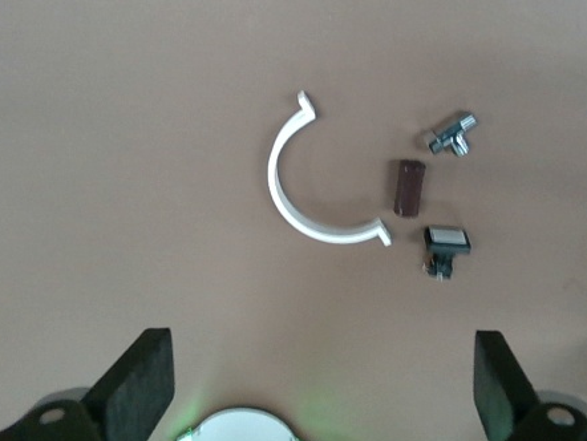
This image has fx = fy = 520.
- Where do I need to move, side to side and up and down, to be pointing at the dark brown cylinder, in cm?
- right 7 centimetres; up 1 centimetre
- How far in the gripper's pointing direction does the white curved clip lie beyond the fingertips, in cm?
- 43 centimetres
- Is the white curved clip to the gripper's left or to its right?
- left
